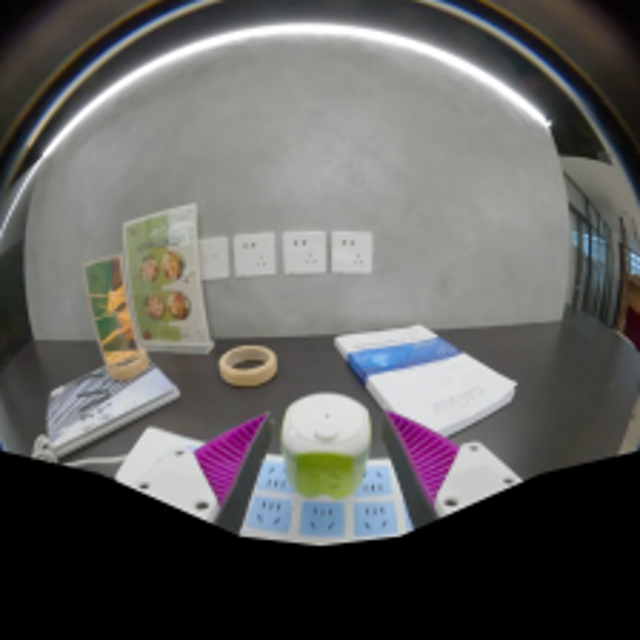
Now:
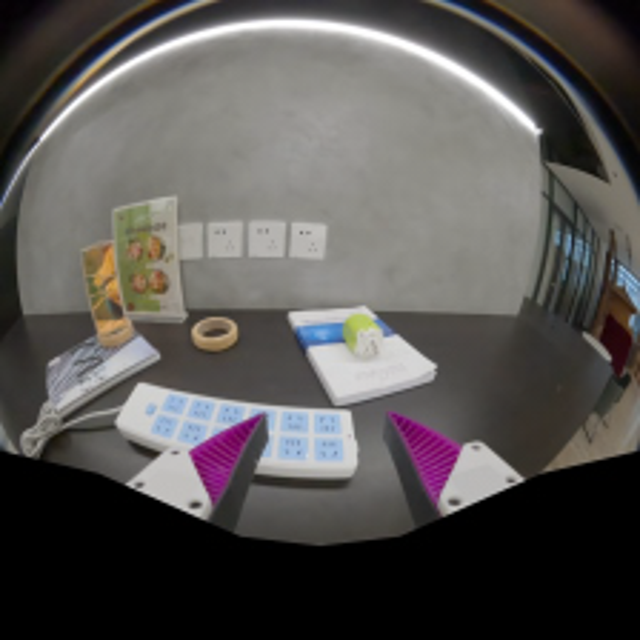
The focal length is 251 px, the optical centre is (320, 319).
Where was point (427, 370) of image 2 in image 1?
[507, 389]
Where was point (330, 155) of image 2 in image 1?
[366, 156]
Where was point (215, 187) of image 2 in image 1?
[240, 195]
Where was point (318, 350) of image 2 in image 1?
[380, 378]
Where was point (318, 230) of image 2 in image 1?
[363, 239]
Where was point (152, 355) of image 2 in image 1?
[170, 391]
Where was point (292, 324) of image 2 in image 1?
[343, 350]
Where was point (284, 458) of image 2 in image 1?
[362, 531]
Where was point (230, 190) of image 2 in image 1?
[257, 197]
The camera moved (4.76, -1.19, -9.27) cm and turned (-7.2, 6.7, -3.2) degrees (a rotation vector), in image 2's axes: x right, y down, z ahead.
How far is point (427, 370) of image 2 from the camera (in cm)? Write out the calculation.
In image 1: (507, 389)
Lens distortion: too large to triangulate
Estimated depth ≈ 43.4 cm
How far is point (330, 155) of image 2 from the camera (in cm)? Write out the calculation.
In image 1: (366, 156)
Lens distortion: too large to triangulate
Estimated depth ≈ 50.7 cm
